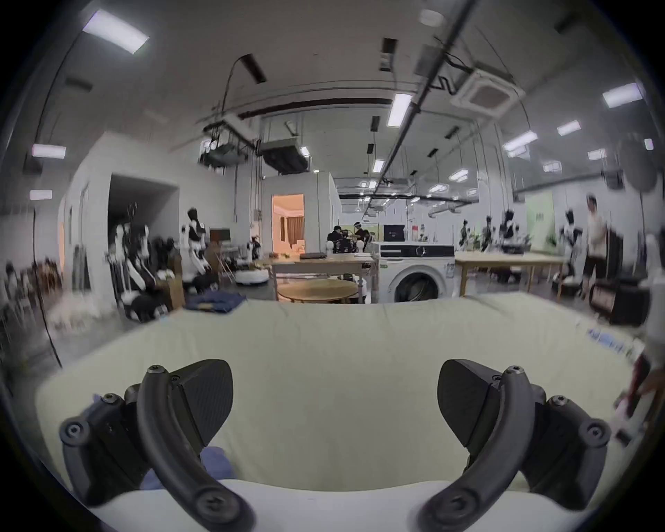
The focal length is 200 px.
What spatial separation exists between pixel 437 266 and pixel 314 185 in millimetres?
5552

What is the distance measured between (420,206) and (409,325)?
7.86 meters

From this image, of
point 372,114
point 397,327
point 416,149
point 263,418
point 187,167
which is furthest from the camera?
point 416,149

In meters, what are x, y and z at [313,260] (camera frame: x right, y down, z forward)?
(-0.145, -0.049, 1.498)

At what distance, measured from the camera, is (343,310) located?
0.87m

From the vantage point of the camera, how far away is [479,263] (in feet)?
4.00

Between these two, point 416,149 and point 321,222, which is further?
point 416,149

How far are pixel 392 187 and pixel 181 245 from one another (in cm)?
778.0

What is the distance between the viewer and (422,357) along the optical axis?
46.0 centimetres

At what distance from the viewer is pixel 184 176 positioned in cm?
362.1

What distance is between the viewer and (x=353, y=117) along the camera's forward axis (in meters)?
5.43

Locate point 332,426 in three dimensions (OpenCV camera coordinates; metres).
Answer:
(-0.001, 0.276, 0.267)

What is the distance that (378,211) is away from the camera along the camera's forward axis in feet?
25.40

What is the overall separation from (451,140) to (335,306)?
9124 mm

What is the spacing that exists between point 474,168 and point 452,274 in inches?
296.94

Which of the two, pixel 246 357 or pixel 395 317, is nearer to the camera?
pixel 246 357

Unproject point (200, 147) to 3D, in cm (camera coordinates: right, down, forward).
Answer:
(-393.4, -356.1, 429.4)

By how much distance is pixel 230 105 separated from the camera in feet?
11.80

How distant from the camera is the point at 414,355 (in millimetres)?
473

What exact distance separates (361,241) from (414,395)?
2.57 metres

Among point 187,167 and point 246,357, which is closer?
point 246,357

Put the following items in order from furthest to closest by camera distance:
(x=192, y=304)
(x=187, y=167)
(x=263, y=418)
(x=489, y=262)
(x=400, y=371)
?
(x=187, y=167) > (x=489, y=262) > (x=192, y=304) > (x=400, y=371) > (x=263, y=418)

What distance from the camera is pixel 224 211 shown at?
524.9 cm
